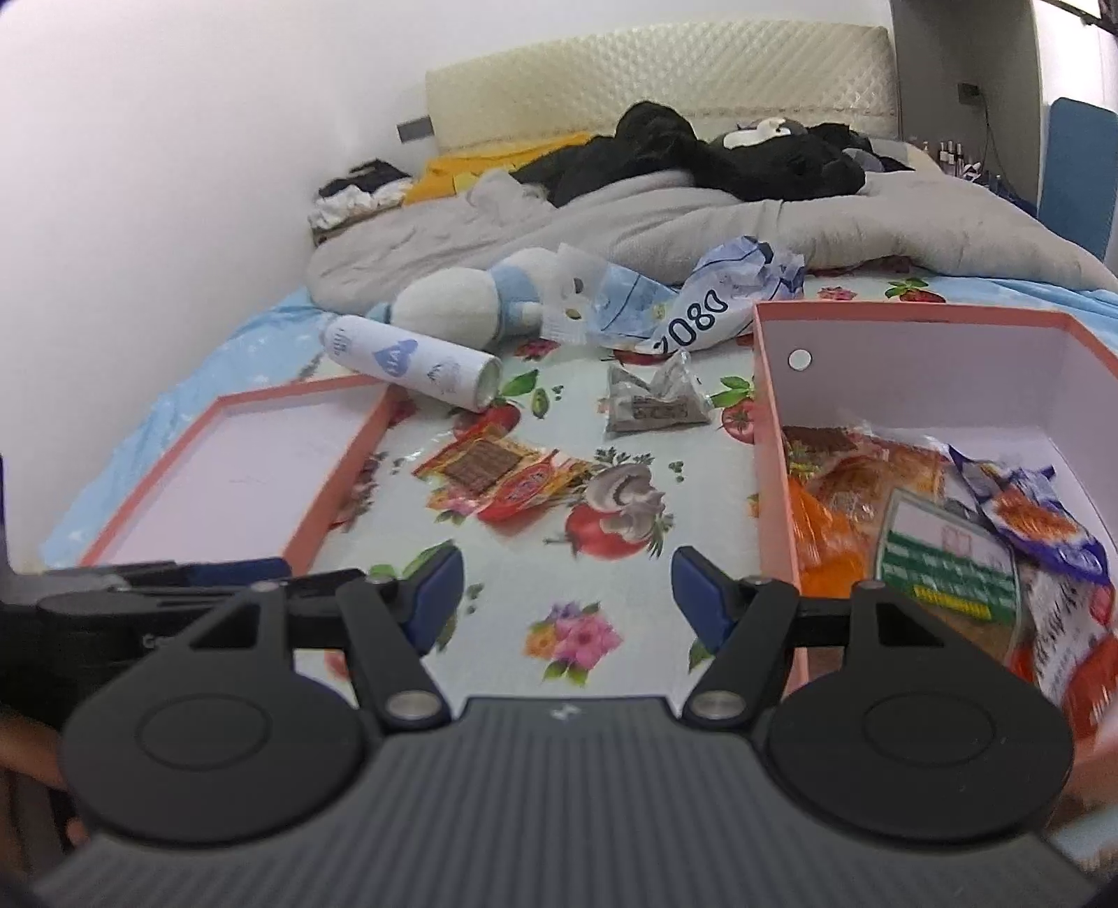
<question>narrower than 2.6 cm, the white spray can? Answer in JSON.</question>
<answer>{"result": false}</answer>
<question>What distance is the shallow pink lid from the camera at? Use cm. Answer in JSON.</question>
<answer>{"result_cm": 49.6}</answer>
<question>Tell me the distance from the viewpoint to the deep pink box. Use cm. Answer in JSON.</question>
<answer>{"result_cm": 33.3}</answer>
